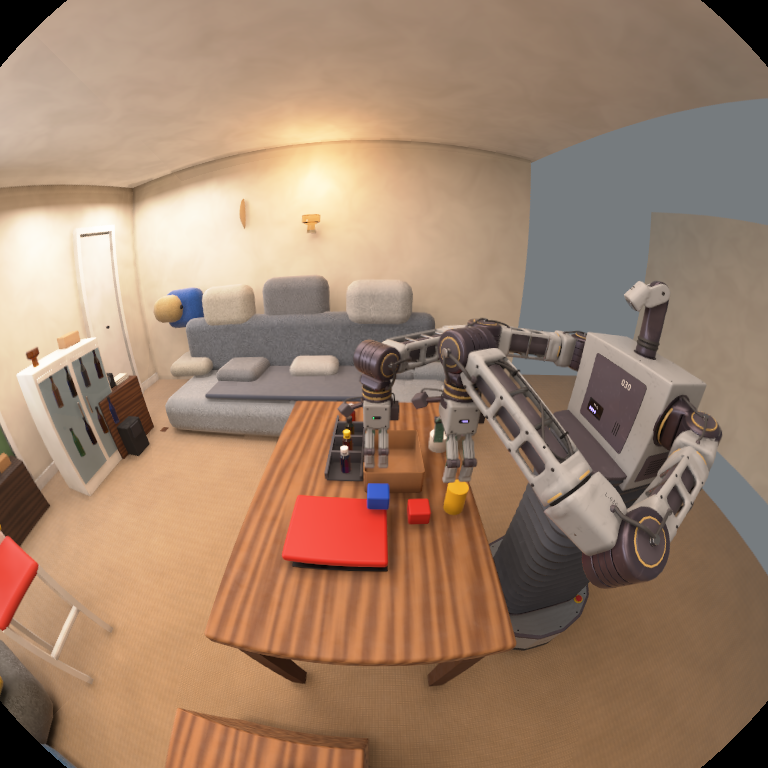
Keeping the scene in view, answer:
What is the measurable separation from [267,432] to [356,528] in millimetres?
1852

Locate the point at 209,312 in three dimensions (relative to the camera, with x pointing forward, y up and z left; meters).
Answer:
(2.531, 0.697, 1.701)

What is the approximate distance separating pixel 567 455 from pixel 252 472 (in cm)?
214.6

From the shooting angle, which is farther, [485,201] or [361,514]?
[485,201]

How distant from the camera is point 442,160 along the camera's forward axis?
239.4 cm

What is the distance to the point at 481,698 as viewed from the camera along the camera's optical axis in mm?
710

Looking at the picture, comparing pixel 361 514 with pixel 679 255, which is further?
pixel 679 255

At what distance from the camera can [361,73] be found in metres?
1.088

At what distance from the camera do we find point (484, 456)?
224.8 cm

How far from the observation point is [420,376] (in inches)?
100.63

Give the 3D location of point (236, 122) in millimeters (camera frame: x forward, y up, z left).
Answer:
(1526, 2072, 1169)

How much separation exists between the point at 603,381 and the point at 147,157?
3644 millimetres

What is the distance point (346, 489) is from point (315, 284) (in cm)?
211.8

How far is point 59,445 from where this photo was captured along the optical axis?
4.027 feet

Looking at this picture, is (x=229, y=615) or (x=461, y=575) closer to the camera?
(x=229, y=615)

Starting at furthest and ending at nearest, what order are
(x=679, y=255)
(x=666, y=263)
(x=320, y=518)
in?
1. (x=666, y=263)
2. (x=679, y=255)
3. (x=320, y=518)

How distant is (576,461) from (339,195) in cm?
306.2

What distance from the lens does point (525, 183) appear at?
2.459 metres

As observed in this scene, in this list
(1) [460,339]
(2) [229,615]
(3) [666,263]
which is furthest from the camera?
(3) [666,263]

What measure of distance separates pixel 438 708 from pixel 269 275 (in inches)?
142.61

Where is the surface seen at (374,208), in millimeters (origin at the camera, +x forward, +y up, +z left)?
(2629, 1741, 94)

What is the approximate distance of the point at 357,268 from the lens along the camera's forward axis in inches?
114.26

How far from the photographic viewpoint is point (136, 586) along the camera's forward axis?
3.279 ft
